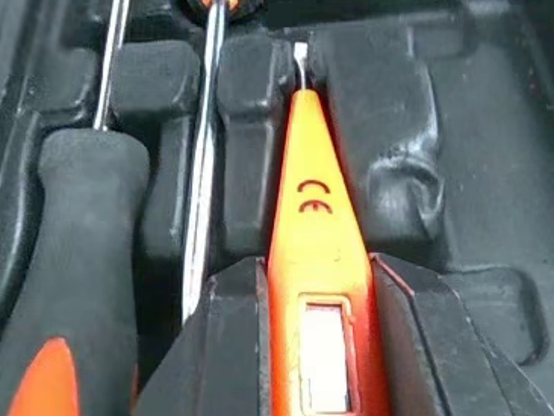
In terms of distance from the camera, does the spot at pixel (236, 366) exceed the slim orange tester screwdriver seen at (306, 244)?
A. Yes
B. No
B. No
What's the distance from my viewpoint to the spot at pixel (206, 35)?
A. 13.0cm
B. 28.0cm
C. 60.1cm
A. 13.0cm
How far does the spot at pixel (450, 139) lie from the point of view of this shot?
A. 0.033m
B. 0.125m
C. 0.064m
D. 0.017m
B. 0.125m
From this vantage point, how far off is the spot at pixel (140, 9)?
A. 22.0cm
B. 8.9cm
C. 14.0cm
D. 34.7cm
C. 14.0cm
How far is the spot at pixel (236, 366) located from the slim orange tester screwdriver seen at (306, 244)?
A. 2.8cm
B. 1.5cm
A. 2.8cm
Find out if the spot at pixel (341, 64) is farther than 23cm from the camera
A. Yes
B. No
B. No
